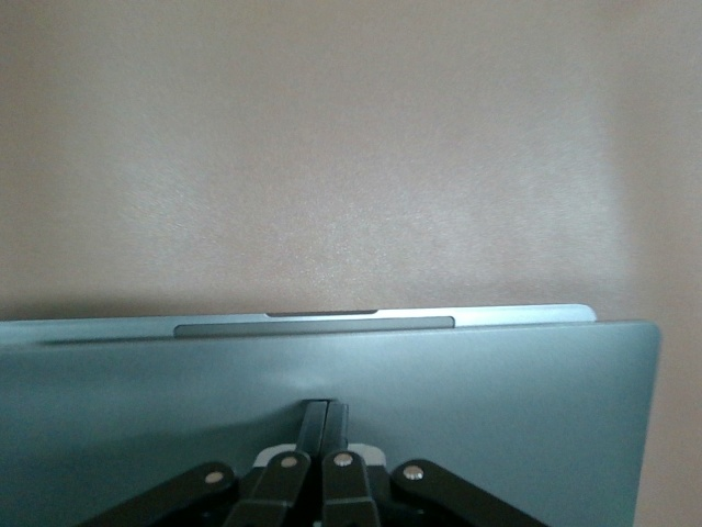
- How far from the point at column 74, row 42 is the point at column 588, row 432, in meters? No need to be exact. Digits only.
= 0.28
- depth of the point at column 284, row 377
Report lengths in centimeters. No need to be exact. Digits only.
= 16
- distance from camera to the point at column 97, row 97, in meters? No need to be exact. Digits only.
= 0.19
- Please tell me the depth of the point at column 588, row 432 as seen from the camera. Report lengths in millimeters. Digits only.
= 176
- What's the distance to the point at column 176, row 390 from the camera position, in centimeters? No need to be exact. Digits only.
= 16
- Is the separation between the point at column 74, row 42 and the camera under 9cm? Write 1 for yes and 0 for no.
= 0
